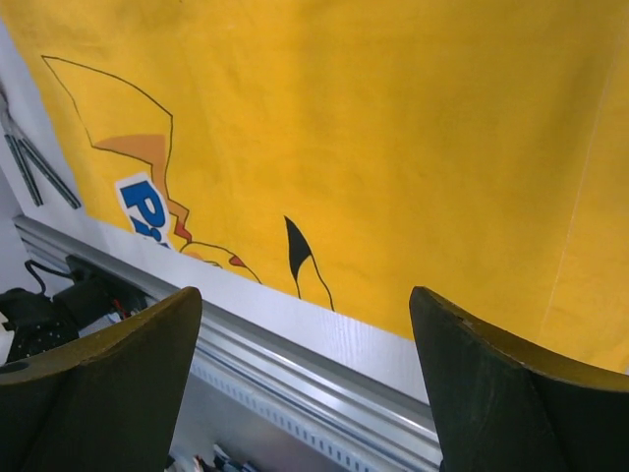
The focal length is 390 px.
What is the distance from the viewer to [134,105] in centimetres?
33.1

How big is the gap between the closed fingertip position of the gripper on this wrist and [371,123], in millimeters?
112

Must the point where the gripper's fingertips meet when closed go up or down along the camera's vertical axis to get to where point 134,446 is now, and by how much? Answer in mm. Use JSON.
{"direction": "down", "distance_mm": 30}

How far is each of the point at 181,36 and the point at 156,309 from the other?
223mm

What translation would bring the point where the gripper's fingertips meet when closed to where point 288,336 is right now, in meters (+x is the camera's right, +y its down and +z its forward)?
(-0.021, 0.073, 0.218)

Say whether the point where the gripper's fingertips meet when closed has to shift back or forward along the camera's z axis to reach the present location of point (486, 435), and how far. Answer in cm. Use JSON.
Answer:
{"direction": "back", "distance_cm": 6.3}

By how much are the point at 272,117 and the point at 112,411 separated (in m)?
0.21

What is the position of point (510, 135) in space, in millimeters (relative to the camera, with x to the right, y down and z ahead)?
(91, -48, 177)

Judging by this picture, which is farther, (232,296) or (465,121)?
(232,296)

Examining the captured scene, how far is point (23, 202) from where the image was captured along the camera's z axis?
631 mm

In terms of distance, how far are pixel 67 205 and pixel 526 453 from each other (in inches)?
23.75

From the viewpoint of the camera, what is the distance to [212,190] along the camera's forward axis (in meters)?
0.32

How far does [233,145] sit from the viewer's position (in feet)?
0.93

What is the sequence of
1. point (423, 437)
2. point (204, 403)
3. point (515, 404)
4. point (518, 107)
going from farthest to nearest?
point (204, 403) → point (423, 437) → point (518, 107) → point (515, 404)

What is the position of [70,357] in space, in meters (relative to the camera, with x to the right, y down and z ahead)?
(-0.051, 0.025, 0.080)

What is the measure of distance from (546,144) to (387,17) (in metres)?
0.10

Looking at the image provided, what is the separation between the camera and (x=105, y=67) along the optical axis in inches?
12.89

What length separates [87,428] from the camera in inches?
2.88

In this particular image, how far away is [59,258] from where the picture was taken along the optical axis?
0.65 metres

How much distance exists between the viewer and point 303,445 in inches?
17.63

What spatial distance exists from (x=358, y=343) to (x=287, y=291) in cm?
7.3

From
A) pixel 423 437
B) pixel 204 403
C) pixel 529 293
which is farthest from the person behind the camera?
pixel 204 403

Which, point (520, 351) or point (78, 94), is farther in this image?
point (78, 94)

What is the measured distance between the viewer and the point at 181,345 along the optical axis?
0.12m

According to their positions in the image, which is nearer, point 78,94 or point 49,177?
point 78,94

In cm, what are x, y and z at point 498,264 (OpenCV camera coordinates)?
(10.1, 1.3, 20.9)

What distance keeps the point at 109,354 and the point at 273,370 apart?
0.35m
